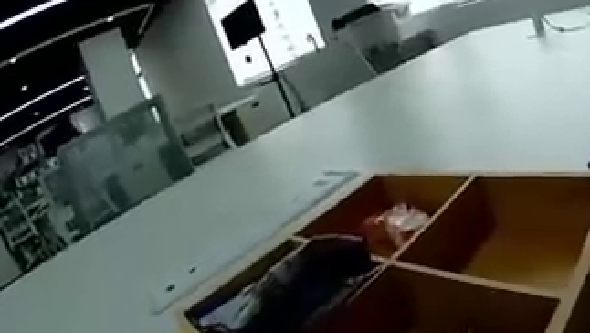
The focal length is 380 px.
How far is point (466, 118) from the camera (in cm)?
52.5
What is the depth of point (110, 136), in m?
1.103
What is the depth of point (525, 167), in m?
0.325
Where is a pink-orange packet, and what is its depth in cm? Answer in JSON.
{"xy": [397, 227], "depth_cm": 25.8}
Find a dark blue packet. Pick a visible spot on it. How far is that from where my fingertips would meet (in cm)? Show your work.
Where the fingertips would meet: pixel (322, 311), depth ≈ 12.4 cm
Dark blue packet: pixel (289, 288), depth ≈ 16.9 cm
Ahead = object depth - fingertip depth = 16.9 - 12.4 = 4.5 cm
Right of the fingertips ≈ -1.6 cm
Down from the fingertips ≈ 0.7 cm
Distance = sqrt(ahead^2 + right^2 + down^2) = sqrt(4.5^2 + (-1.6)^2 + 0.7^2) = 4.8 cm
